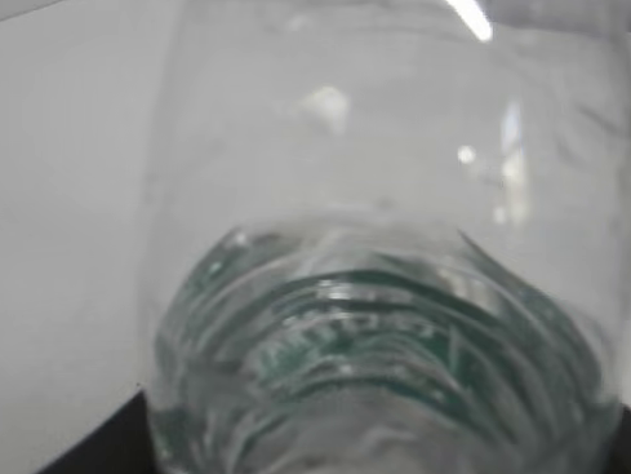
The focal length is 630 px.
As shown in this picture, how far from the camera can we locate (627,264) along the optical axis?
292mm

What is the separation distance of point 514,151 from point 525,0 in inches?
10.80

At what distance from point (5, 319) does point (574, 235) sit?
0.827 ft

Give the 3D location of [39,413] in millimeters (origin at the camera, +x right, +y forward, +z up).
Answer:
(-81, 198, -52)

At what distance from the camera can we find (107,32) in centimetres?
51.3

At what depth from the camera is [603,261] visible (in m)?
0.296

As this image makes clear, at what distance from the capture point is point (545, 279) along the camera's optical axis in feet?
0.923

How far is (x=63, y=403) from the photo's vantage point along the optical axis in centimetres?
20.1

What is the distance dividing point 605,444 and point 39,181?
11.43 inches

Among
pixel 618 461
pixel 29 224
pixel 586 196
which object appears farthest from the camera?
pixel 586 196

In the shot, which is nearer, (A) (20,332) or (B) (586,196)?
(A) (20,332)

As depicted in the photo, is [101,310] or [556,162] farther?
[556,162]

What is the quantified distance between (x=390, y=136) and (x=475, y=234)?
0.104 metres

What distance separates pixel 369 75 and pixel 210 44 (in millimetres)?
121

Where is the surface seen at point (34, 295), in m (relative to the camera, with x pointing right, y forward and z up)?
(-0.103, 0.243, -0.021)

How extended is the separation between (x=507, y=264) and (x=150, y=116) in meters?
0.228

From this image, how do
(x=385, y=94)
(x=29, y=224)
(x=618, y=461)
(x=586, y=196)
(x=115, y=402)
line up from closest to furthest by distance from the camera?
1. (x=618, y=461)
2. (x=115, y=402)
3. (x=29, y=224)
4. (x=586, y=196)
5. (x=385, y=94)

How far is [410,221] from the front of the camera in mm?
315

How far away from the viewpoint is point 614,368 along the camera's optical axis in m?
0.230

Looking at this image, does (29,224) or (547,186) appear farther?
(547,186)

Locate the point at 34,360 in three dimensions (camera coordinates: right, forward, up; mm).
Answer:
(-90, 216, -40)

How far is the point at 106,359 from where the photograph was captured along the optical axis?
21.7cm

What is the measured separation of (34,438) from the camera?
191 millimetres
